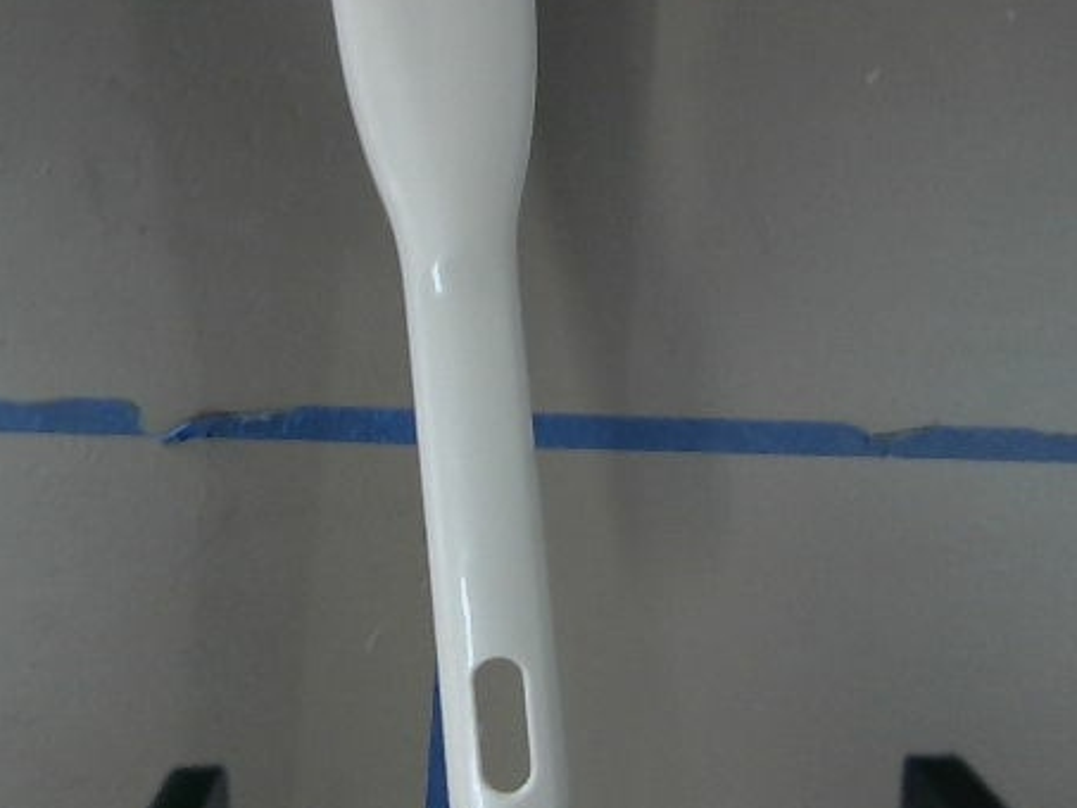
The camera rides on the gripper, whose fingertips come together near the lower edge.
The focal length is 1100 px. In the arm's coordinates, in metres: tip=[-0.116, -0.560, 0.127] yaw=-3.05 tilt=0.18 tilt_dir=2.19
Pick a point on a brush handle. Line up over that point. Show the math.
Brush handle: at (474, 412)
Where the gripper would land: (507, 591)
Error right in the image ≈ -0.006 m
Error up in the image ≈ 0.036 m
Image right, in the arm's axes = (cos(yaw), sin(yaw)) = (cos(-3.05), sin(-3.05)) = (-0.996, -0.091)
Image up, in the arm's axes = (-sin(yaw), cos(yaw)) = (0.091, -0.996)
Move = error right × image right + error up × image up = -0.006 × (-0.996, -0.091) + 0.036 × (0.091, -0.996) = (0.009, -0.035) m
New position = tip + move = (-0.116, -0.560) + (0.009, -0.035) = (-0.107, -0.595) m
Distance to move = √(0.009² + (-0.035)²) = 0.036 m
Lined up to begin with (within 0.02 m)? 0.036 ≥ 0.02, so no
